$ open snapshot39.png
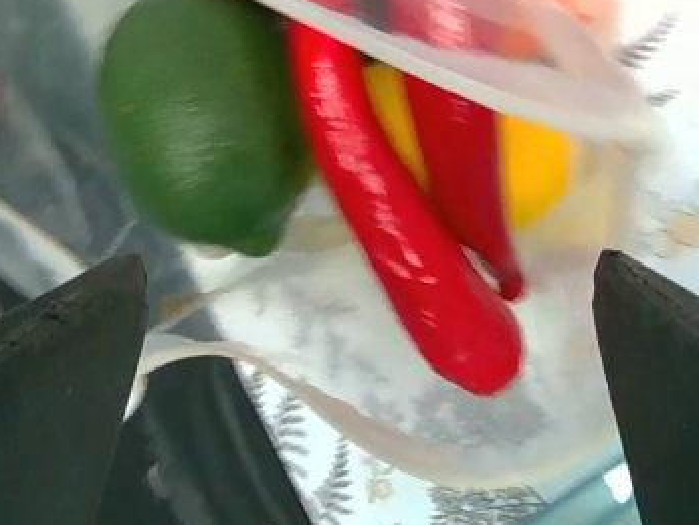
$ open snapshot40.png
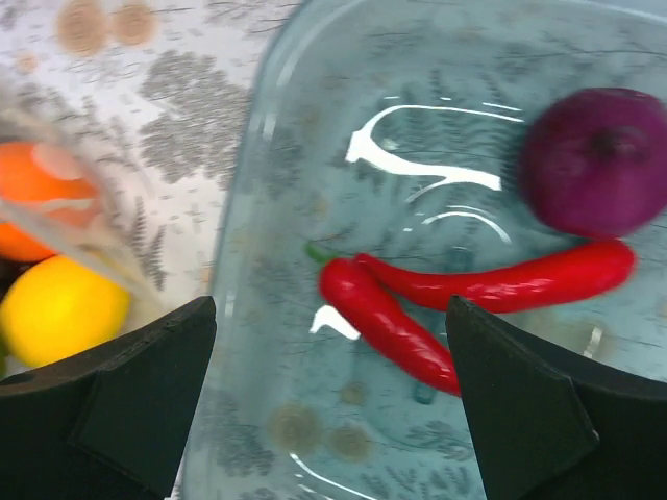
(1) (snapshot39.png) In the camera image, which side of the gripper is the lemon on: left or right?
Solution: Right
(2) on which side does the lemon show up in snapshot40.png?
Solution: Left
